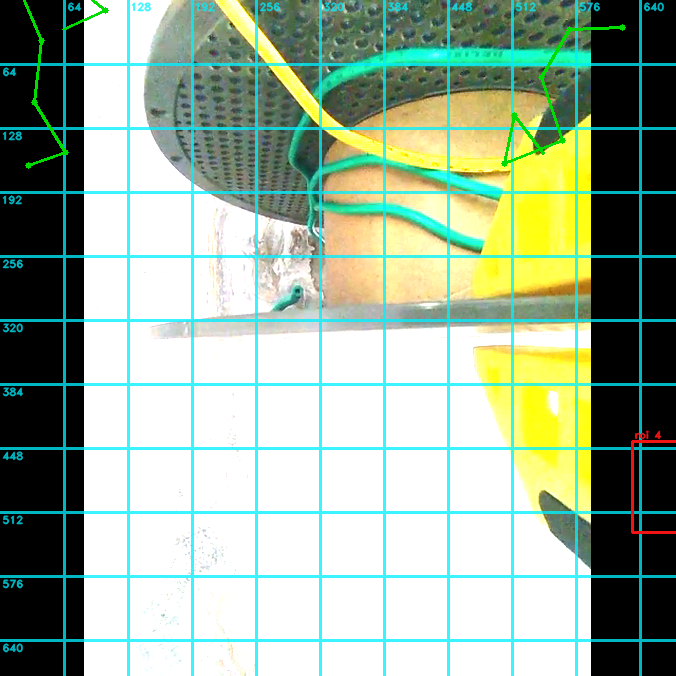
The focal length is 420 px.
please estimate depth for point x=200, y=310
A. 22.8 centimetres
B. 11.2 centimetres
A. 22.8 centimetres
